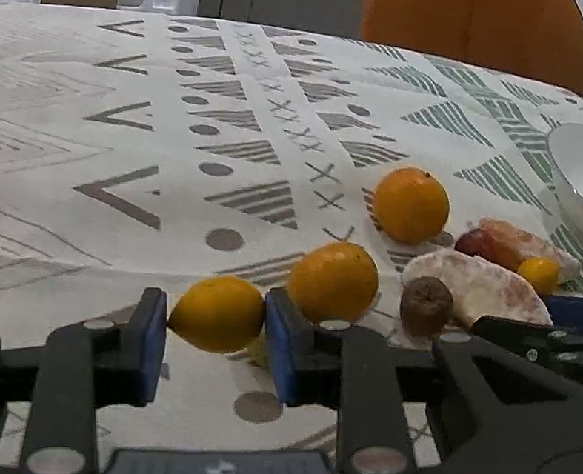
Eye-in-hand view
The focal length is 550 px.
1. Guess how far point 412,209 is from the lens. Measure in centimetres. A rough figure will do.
29 cm.
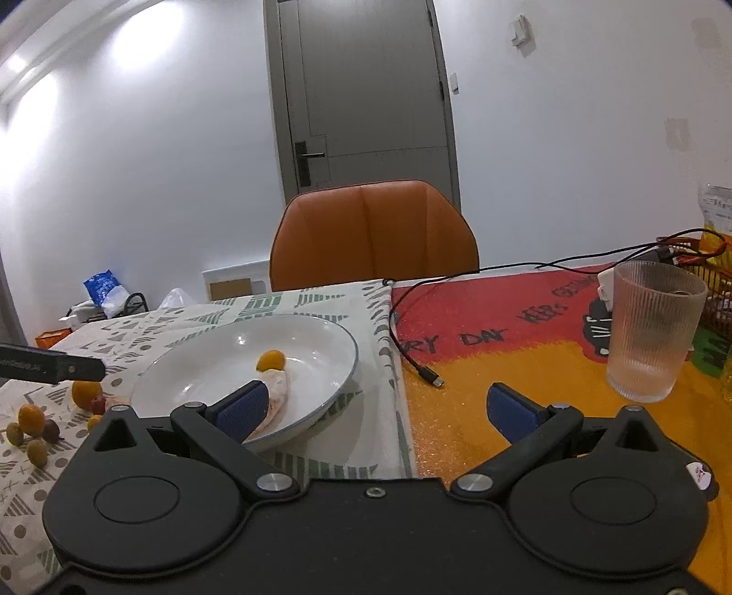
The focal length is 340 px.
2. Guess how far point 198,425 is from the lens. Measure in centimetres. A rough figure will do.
7 cm.
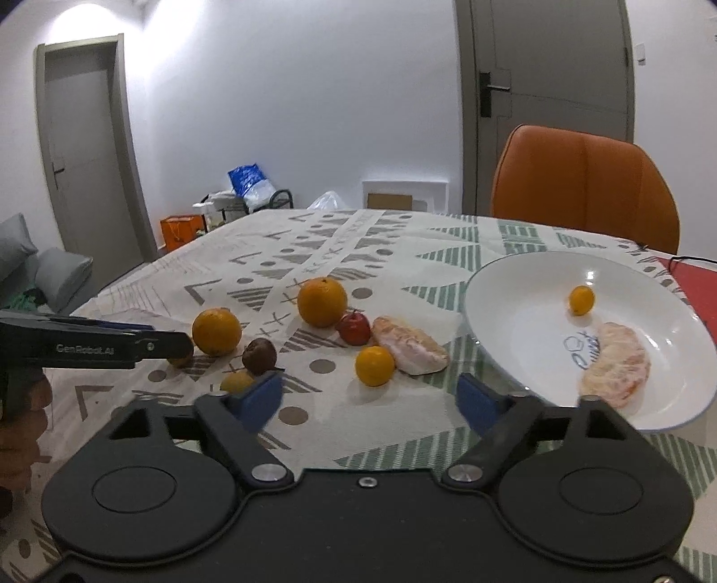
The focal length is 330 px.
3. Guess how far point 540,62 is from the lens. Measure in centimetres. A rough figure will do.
113 cm.
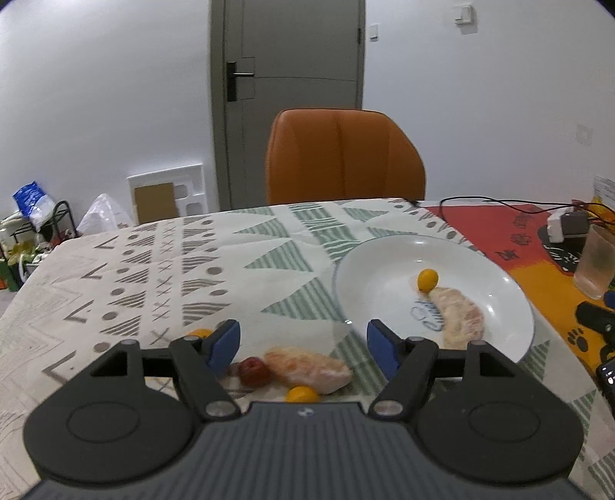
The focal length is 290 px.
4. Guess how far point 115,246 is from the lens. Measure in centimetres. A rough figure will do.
37 cm.
